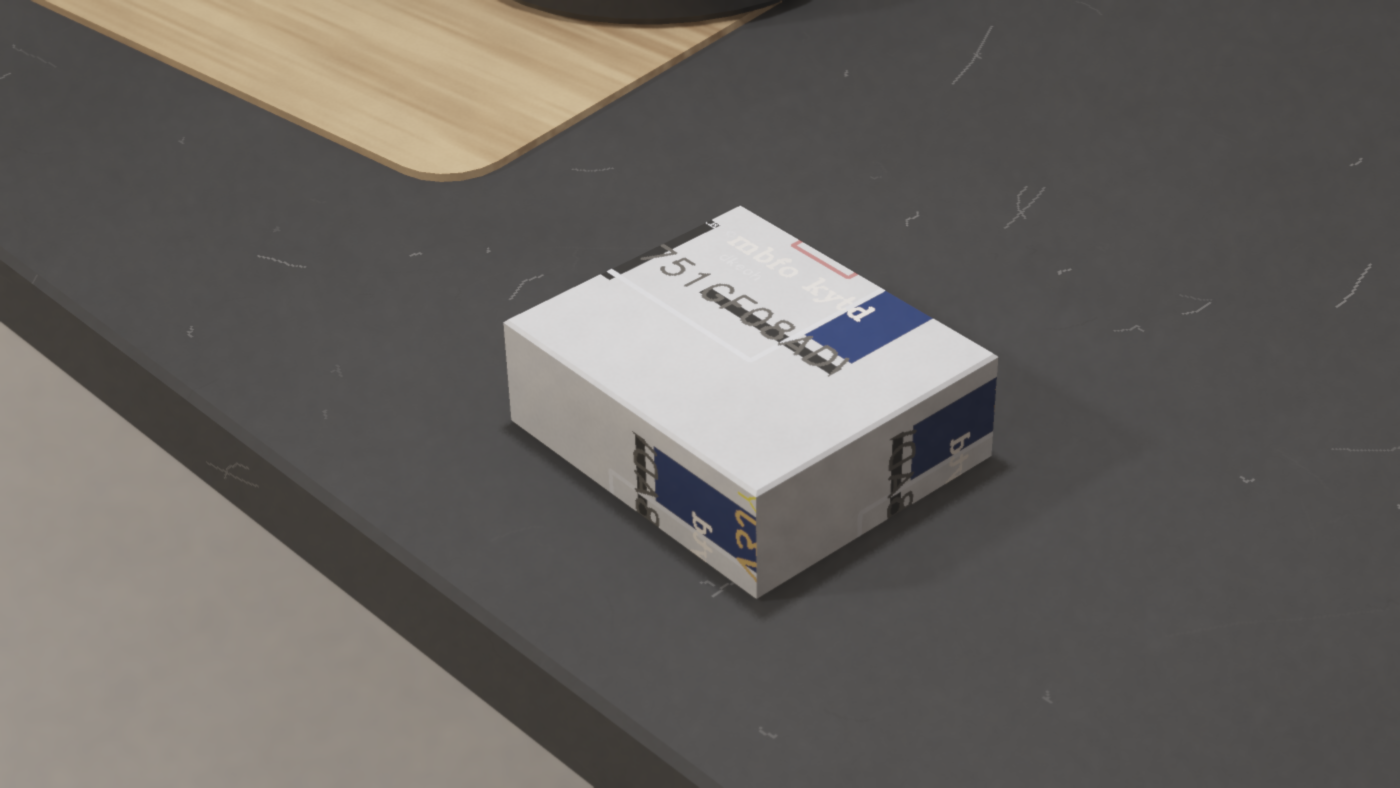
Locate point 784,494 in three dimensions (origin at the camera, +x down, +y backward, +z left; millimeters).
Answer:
(20, -483, -17)

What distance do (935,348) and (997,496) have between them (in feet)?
0.116

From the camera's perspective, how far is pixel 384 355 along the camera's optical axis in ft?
1.856

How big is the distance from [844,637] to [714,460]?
0.146ft

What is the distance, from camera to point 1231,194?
2.021 ft

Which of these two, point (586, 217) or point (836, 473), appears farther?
point (586, 217)

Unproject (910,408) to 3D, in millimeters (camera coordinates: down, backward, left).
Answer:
(3, -500, -44)

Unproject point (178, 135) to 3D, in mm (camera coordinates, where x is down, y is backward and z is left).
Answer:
(-70, -649, 141)

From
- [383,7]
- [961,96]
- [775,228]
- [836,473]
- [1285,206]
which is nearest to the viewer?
[836,473]

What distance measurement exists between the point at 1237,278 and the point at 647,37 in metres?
0.191

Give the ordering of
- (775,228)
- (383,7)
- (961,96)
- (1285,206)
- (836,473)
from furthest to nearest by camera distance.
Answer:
(383,7) > (961,96) > (1285,206) > (775,228) > (836,473)

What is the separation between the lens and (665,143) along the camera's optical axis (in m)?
0.642

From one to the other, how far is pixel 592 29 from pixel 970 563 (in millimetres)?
249

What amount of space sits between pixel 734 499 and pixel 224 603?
1010mm

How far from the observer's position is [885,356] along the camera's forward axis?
1.683ft

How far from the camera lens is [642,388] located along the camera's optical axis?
505 millimetres

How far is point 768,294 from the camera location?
1.748 ft

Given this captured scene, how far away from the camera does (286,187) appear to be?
0.627 meters

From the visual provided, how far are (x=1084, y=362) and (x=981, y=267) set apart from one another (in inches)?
1.78

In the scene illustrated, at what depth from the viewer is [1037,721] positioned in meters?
0.464

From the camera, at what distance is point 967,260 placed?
1.948ft

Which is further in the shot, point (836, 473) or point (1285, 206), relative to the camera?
point (1285, 206)
